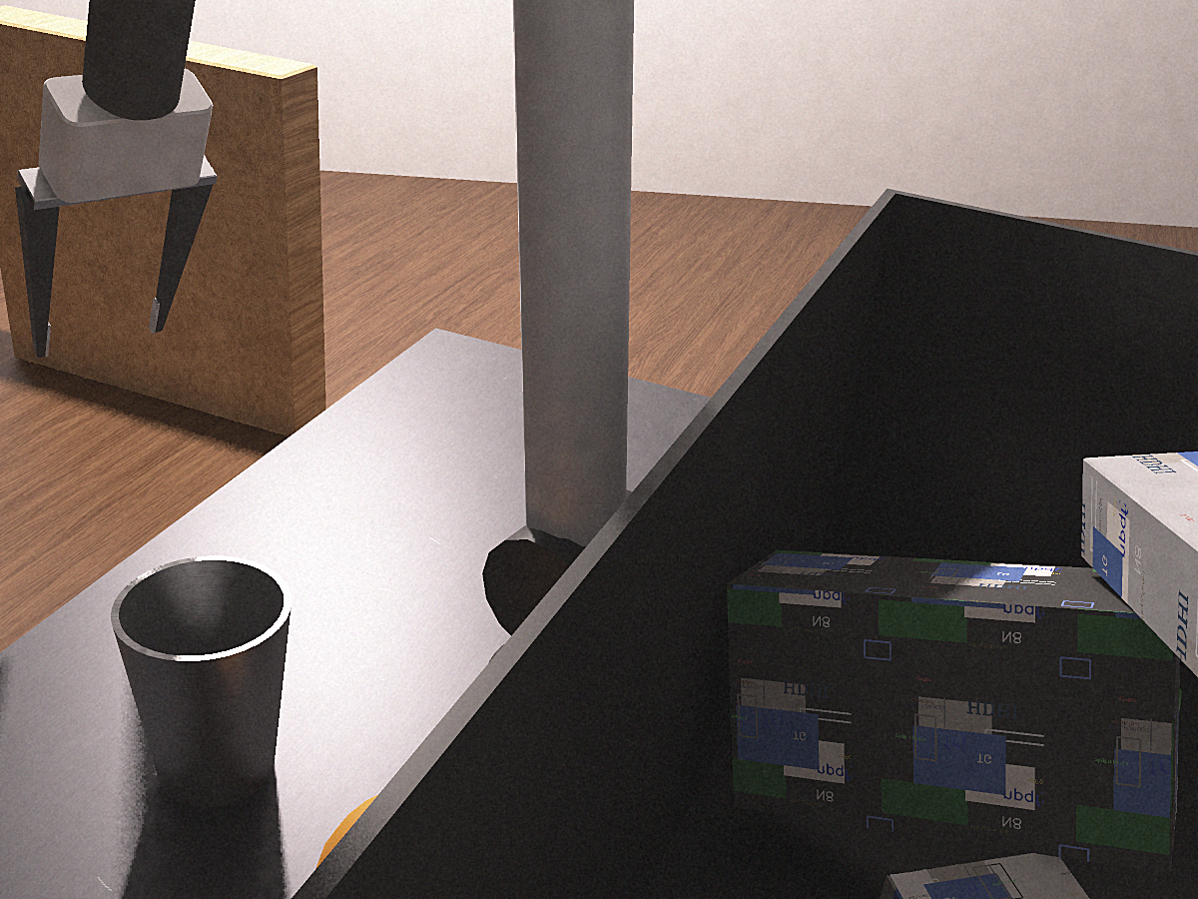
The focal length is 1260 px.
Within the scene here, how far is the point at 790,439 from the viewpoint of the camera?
1.754 ft

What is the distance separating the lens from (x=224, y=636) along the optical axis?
54.9 centimetres

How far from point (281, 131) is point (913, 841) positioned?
1.59 meters

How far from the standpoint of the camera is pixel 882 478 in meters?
0.69

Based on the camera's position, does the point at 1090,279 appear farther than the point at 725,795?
Yes

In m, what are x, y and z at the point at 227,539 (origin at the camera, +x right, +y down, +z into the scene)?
(-0.206, 0.050, 0.698)

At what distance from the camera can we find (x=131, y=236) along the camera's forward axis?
2.06m

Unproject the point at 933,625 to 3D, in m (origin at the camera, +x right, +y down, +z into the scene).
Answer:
(0.120, 0.063, 0.451)

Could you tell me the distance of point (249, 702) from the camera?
50.4cm

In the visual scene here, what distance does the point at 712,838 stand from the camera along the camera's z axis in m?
0.53

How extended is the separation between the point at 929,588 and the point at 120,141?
0.39 m

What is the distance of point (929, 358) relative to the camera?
0.65 meters

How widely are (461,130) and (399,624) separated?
2862 mm

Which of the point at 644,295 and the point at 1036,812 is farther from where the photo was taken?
the point at 644,295

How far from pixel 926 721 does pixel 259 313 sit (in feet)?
5.72

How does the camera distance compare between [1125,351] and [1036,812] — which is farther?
[1125,351]

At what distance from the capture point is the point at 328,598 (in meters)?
0.66
